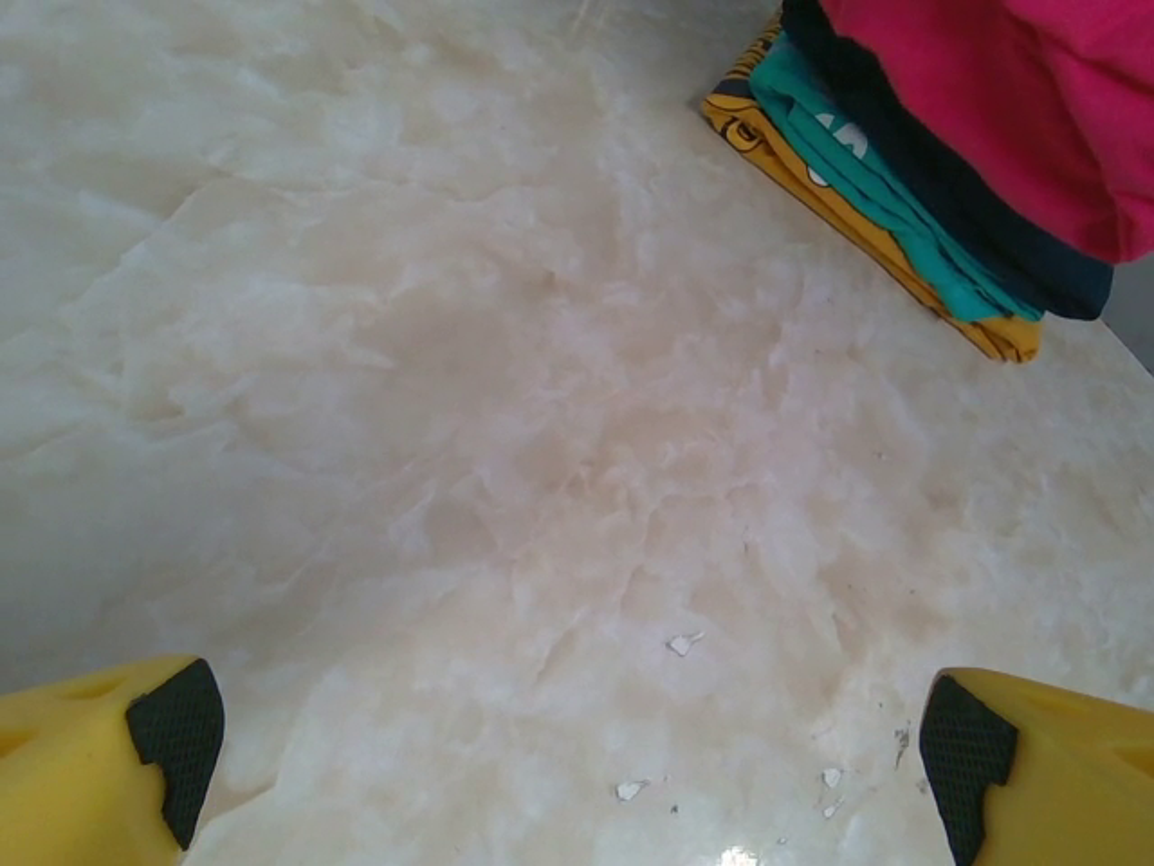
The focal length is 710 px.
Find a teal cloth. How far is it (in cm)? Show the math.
Pixel: (790, 94)
Opposite edges: (760, 64), (992, 316)
Apparent size = √((992 − 760)² + (316 − 64)²) = 343 px
Actual size ≈ 18.8 cm
Depth = focal length × actual size / apparent size = 710 × 18.8 / 343 = 38.9 cm
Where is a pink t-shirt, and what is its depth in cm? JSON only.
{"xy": [1035, 89], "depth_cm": 26.7}
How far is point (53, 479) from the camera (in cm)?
19.3
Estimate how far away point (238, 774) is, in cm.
18.2
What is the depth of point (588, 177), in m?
0.337
